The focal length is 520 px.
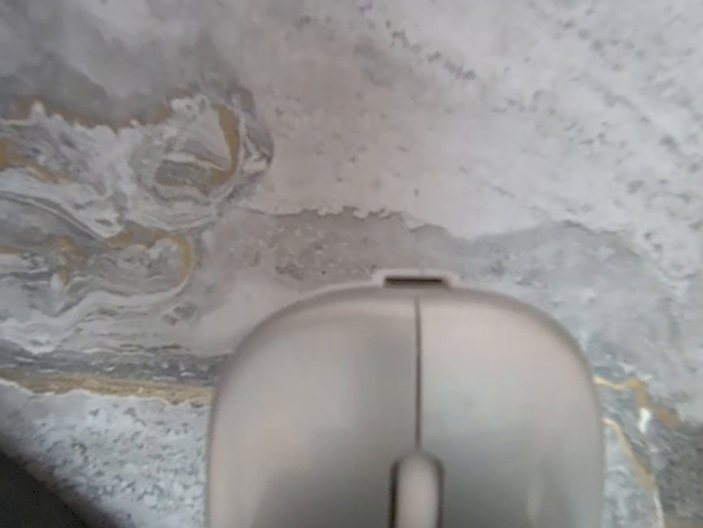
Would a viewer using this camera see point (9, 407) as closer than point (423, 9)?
No

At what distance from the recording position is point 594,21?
102mm

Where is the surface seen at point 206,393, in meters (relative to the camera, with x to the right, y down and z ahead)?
(-0.033, 0.029, 0.124)

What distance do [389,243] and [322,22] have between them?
0.042m

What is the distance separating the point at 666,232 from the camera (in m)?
0.112

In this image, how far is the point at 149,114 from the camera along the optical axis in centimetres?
10.8

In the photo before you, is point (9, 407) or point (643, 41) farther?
point (9, 407)

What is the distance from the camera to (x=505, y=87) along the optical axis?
10.5 cm

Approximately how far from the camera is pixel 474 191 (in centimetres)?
11.1

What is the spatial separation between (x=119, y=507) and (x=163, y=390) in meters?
0.034

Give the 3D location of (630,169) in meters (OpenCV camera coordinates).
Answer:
(0.061, -0.019, 0.109)

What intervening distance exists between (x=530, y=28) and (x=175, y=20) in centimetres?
6.7

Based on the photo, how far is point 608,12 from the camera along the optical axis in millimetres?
101

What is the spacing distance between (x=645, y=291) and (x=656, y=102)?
3.9cm

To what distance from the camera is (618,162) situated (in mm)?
109

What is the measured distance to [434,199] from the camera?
111 mm

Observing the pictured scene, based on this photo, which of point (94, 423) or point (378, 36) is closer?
point (378, 36)

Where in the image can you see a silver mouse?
[406, 502]
